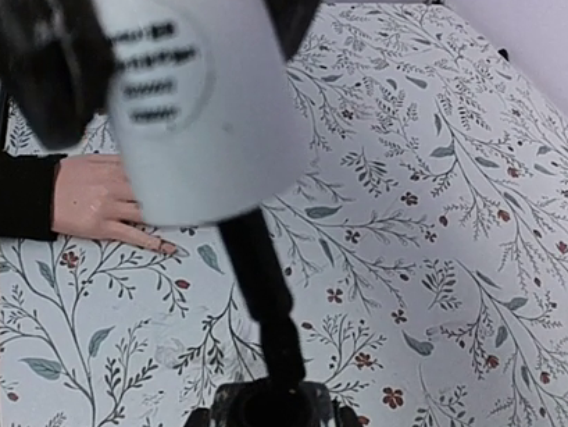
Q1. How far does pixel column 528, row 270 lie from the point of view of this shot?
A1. About 41.0 centimeters.

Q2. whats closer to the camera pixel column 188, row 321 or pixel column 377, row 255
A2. Pixel column 188, row 321.

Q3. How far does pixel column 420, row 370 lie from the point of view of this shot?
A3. About 33.7 centimeters.

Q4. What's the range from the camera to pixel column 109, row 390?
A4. About 29.6 centimeters.

